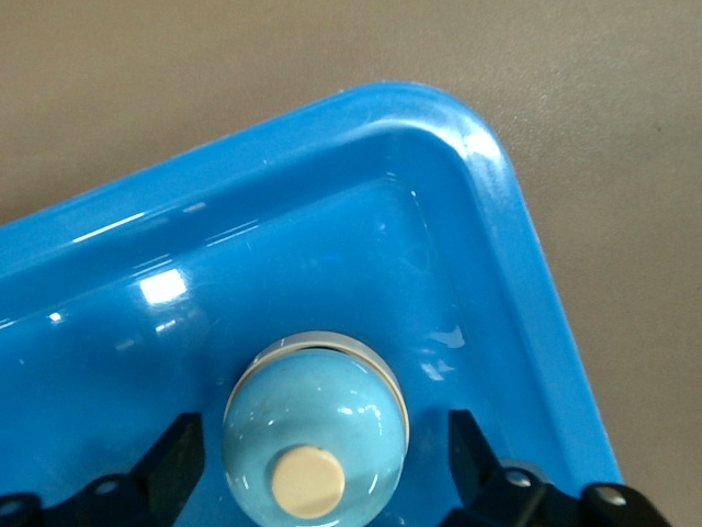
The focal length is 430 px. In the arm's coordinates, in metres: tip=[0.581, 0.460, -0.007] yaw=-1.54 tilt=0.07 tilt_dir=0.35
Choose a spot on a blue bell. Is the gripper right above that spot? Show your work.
Blue bell: at (317, 432)
Where the gripper would land: (325, 419)
Gap right in the image ≈ 0.001 m
Gap up in the image ≈ 0.014 m, after correcting for the viewing angle (in raw pixels, the point is below the landing spot)
Image right, in the arm's axes = (cos(yaw), sin(yaw)) = (cos(-1.54), sin(-1.54)) = (0.031, -1.000)
Image up, in the arm's axes = (-sin(yaw), cos(yaw)) = (1.000, 0.031)
Move = gap right × image right + gap up × image up = 0.001 × (0.031, -1.000) + 0.014 × (1.000, 0.031) = (0.014, -0.001) m
Target = tip + move = (0.581, 0.460) + (0.014, -0.001) = (0.595, 0.459) m
Length of the move = √(0.014² + (-0.001)²) = 0.014 m
Lined up (within 0.02 m)? 0.014 < 0.02, so yes
